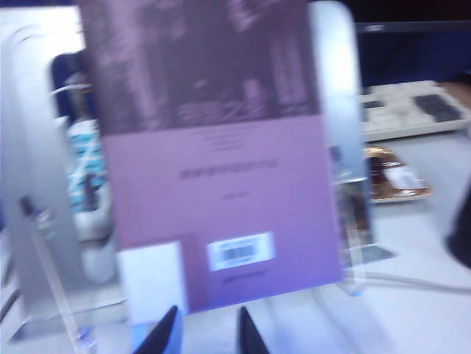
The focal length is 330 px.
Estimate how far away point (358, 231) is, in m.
0.281
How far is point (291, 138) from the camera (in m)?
0.218
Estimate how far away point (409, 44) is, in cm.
70.3
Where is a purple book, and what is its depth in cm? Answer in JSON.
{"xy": [221, 184], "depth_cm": 20.7}
